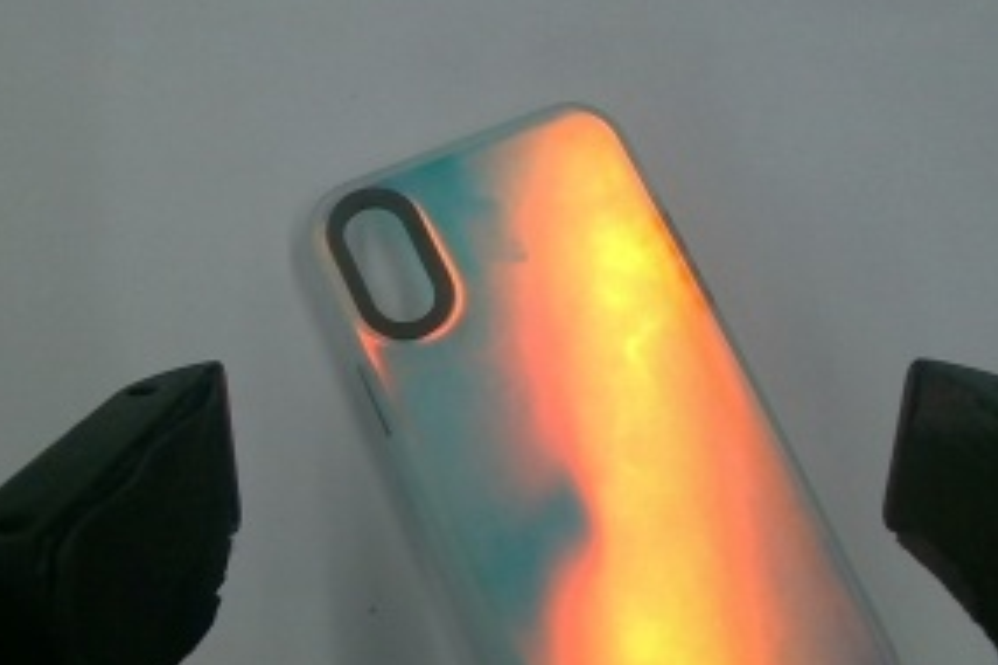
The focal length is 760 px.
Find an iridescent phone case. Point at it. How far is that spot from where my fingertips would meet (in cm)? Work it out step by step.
Where the fingertips would meet: pixel (552, 390), depth ≈ 11.2 cm
Iridescent phone case: pixel (593, 435), depth ≈ 16.2 cm
Ahead = object depth - fingertip depth = 16.2 - 11.2 = 5.0 cm
Right of the fingertips ≈ 1.3 cm
Down from the fingertips ≈ 1.2 cm
Straight-line distance = √(ahead² + right² + down²) = √(5.0² + 1.3² + 1.2²) = 5.3 cm
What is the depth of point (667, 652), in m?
0.155
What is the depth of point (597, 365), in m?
0.165
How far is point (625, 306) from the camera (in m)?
0.169
